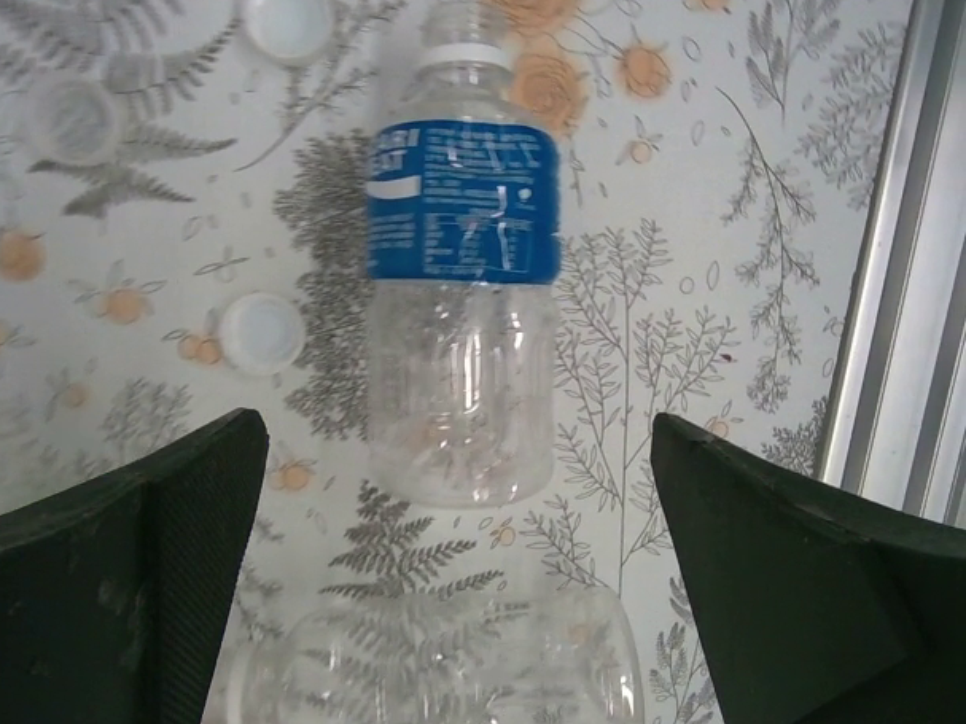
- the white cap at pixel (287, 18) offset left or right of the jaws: 6.4cm left.
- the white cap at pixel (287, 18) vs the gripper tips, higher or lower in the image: Higher.
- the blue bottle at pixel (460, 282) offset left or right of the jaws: 0.1cm right.
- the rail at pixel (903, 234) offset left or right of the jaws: 18.1cm right.
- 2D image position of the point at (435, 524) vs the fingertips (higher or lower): Lower.
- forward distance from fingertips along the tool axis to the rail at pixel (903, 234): 11.7cm.
